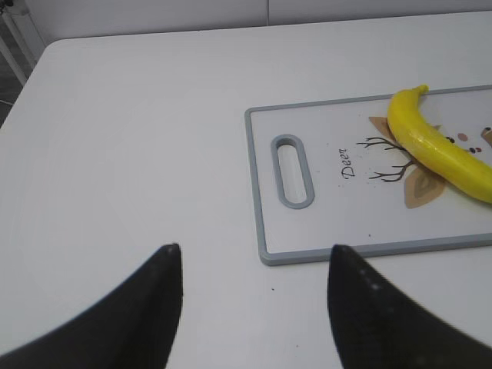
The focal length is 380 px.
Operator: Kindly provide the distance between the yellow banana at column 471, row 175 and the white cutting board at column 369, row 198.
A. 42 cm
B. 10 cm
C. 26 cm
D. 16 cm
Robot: B
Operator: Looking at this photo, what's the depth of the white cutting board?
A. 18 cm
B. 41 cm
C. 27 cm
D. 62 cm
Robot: B
